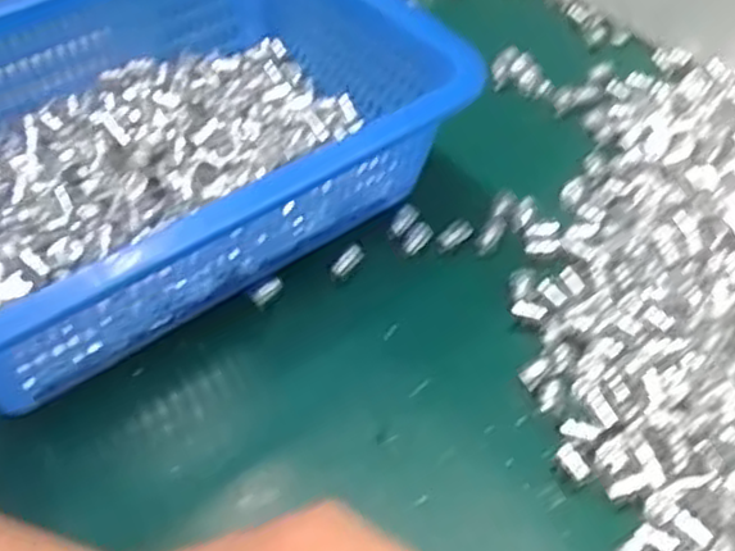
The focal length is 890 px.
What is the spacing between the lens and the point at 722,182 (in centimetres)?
48.0

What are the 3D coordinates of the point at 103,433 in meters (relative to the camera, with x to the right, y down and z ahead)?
(-0.128, 0.075, 0.453)

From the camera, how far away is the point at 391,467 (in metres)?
0.409

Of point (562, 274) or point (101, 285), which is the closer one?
point (101, 285)

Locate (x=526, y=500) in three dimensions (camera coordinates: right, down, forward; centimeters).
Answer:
(6.9, 9.5, 39.5)

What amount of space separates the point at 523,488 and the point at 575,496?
0.072ft

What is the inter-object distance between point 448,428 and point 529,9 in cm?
36.3

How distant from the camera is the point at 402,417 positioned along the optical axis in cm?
42.3

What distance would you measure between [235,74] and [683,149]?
0.271 metres

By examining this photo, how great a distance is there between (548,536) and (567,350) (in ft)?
0.292

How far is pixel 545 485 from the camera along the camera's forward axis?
39.8cm

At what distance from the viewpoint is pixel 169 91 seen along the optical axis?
0.527 meters

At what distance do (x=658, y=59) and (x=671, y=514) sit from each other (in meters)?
0.334

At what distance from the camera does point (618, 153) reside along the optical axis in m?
0.531

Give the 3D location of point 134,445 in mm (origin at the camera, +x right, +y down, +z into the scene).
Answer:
(-112, 80, 451)

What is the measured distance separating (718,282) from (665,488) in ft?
0.343

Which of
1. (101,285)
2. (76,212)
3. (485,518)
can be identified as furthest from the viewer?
(76,212)

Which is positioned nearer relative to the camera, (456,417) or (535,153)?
(456,417)

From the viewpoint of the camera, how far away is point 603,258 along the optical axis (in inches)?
18.44

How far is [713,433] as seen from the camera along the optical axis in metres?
0.387

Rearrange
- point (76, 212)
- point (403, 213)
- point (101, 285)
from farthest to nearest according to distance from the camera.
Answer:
point (403, 213)
point (76, 212)
point (101, 285)

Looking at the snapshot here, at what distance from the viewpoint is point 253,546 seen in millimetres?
296

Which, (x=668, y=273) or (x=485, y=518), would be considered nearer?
(x=485, y=518)
